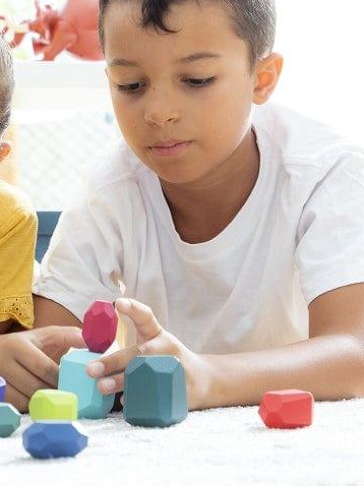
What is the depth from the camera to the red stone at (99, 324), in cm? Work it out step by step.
Opposite edges: (103, 301), (95, 353)
Physical span across the view ≈ 3.8 cm
Span in pixels = sqrt((103 - 95)^2 + (353 - 301)^2) = 53 px
Focal length ≈ 1450 px
Distance from the camera = focal length * physical span / span in pixels = 1450 * 3.8 / 53 = 104.0 cm
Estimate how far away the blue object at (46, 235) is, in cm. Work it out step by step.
Opposite edges: (42, 210), (40, 262)
Physical span across the view ≈ 5.5 cm
Span in pixels = sqrt((42 - 40)^2 + (262 - 210)^2) = 52 px
Distance from the camera = focal length * physical span / span in pixels = 1450 * 5.5 / 52 = 153.4 cm
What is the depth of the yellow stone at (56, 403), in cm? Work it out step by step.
Opposite edges: (28, 405), (77, 405)
Physical span across the view ≈ 3.2 cm
Span in pixels = 77 - 28 = 49 px
Distance from the camera = focal length * physical span / span in pixels = 1450 * 3.2 / 49 = 94.7 cm
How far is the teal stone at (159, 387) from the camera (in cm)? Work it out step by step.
Opposite edges: (155, 355), (155, 427)
Physical span across the view ≈ 4.9 cm
Span in pixels = 427 - 355 = 72 px
Distance from the camera = focal length * physical span / span in pixels = 1450 * 4.9 / 72 = 98.7 cm
